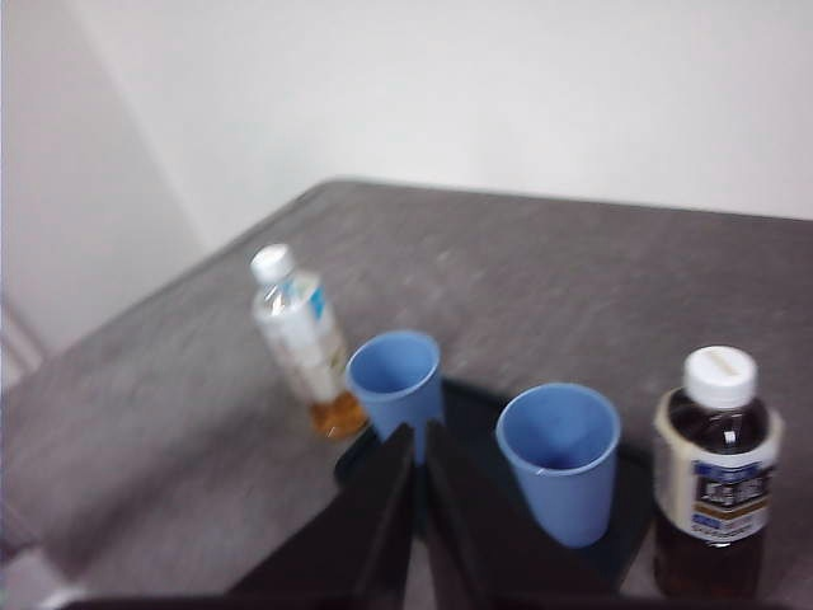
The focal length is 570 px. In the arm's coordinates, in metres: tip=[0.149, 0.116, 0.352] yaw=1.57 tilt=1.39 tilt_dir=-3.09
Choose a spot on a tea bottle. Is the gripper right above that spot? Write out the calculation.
Tea bottle: at (717, 469)
Where the gripper would land: below the picture
Gap right in the picture ≈ 0.114 m
Gap up in the picture ≈ 0.118 m
Picture right, in the arm's axes = (cos(yaw), sin(yaw)) = (cos(1.57), sin(1.57)) = (0.001, 1.000)
Picture up, in the arm's axes = (-sin(yaw), cos(yaw)) = (-1.000, 0.001)
Move = gap right × picture right + gap up × picture up = 0.114 × (0.001, 1.000) + 0.118 × (-1.000, 0.001) = (-0.118, 0.114) m
Goal = tip + move = (0.149, 0.116) + (-0.118, 0.114) = (0.031, 0.230) m
Length of the move = √((-0.118)² + 0.114²) = 0.164 m
Lined up (within 0.02 m)? 0.164 ≥ 0.02, so no
